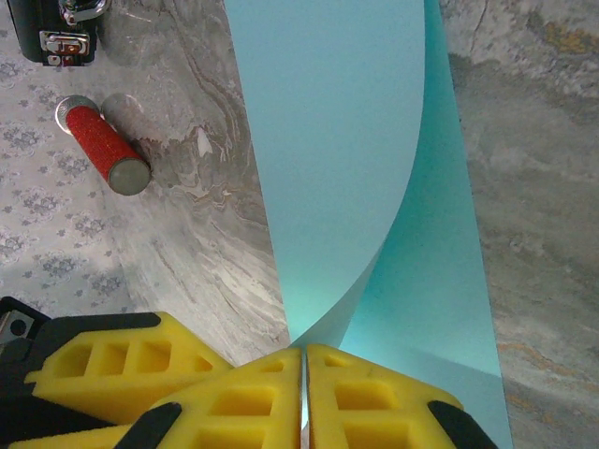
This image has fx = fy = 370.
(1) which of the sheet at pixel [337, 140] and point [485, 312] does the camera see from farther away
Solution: sheet at pixel [337, 140]
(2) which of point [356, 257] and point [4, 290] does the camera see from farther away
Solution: point [4, 290]
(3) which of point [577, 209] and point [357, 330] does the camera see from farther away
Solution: point [357, 330]
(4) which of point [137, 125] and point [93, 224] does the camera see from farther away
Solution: point [93, 224]
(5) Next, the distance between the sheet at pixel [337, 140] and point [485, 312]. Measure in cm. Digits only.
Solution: 7.4
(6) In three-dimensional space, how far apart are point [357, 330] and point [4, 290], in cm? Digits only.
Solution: 69.8
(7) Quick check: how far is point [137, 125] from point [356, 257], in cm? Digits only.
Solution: 29.4
